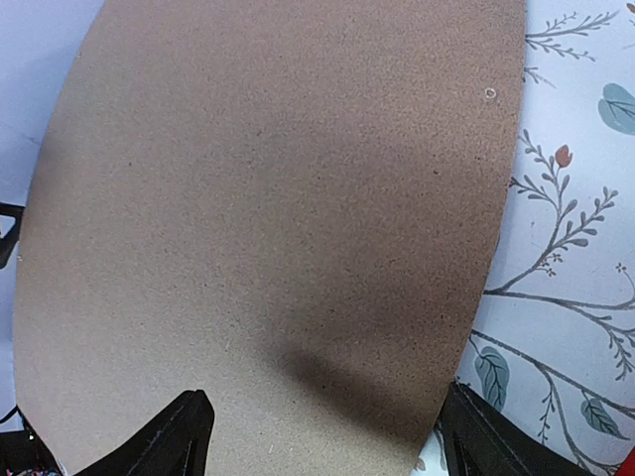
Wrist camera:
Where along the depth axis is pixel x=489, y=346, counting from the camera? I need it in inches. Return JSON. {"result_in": 3.6}
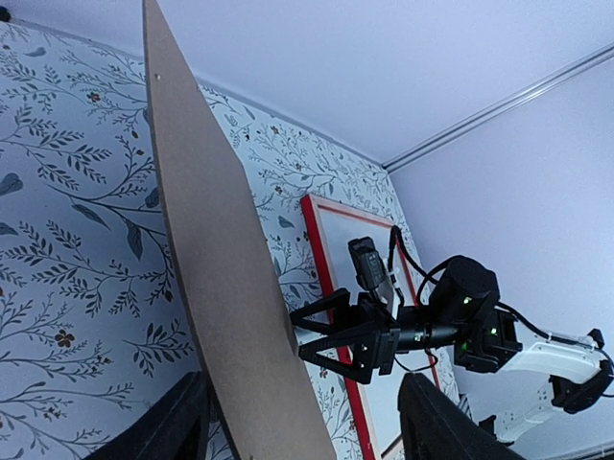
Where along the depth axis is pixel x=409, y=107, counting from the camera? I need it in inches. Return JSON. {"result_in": 27.7}
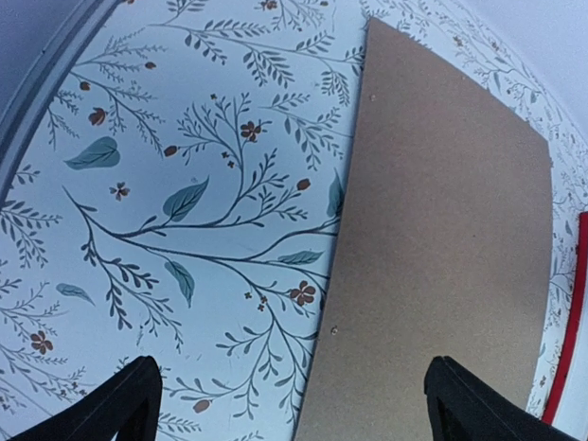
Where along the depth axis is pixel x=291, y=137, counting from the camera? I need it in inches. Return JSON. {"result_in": 8.0}
